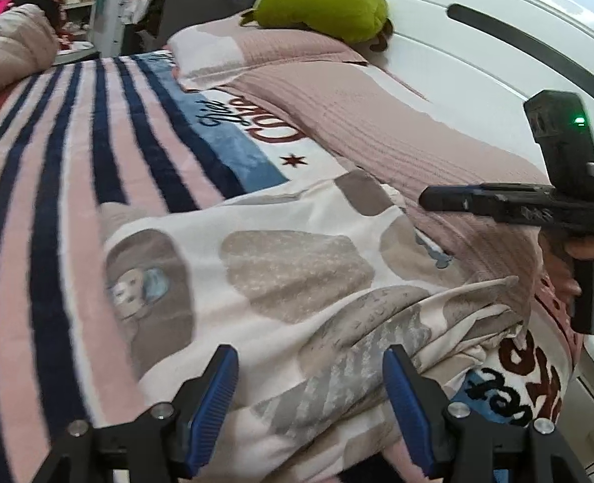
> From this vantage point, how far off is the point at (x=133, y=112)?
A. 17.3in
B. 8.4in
A
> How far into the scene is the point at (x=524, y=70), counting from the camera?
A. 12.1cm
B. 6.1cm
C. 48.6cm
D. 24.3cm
C
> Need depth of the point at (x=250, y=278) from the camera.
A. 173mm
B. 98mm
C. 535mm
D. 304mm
A
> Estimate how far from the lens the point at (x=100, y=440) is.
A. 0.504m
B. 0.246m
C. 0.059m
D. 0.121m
C
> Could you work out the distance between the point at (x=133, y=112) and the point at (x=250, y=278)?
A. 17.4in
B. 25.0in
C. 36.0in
A
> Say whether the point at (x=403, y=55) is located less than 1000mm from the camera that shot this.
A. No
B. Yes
B
